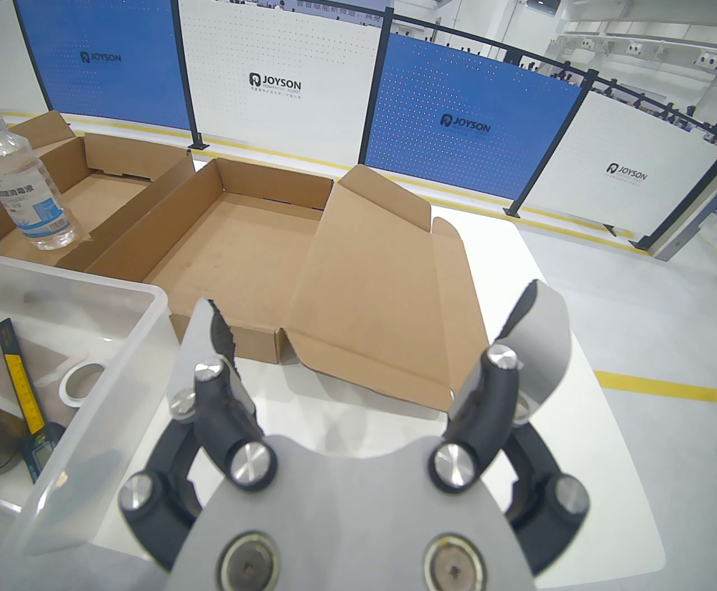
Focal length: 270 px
I need the actual distance from the point at (549, 47) to the point at (512, 85), not the on-screen one.
Answer:
approx 1.58 meters
I need the actual distance from the point at (292, 225) to the point at (82, 184), not the on-screen one.
Answer:
approx 0.39 meters
I need the actual distance from the point at (284, 87) to the point at (153, 79), not the on-screen one.
Answer:
approx 1.11 meters
How far is the point at (512, 85) from me, looking through this camera?
Answer:
1.80 meters.
